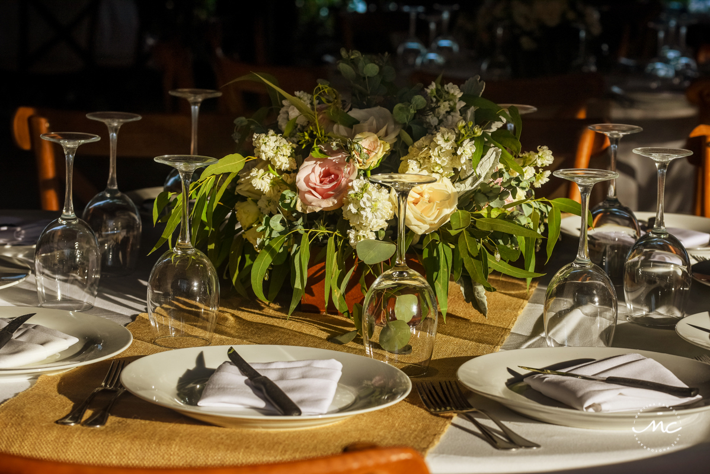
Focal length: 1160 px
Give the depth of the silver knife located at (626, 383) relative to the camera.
108.8 centimetres.

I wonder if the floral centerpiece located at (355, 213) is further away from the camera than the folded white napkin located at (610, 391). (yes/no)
Yes.

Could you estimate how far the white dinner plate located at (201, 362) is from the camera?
114.9 centimetres.

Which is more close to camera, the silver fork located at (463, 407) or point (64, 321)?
The silver fork located at (463, 407).

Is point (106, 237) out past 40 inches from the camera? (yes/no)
Yes.

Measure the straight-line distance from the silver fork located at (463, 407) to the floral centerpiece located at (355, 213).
28.8 centimetres.

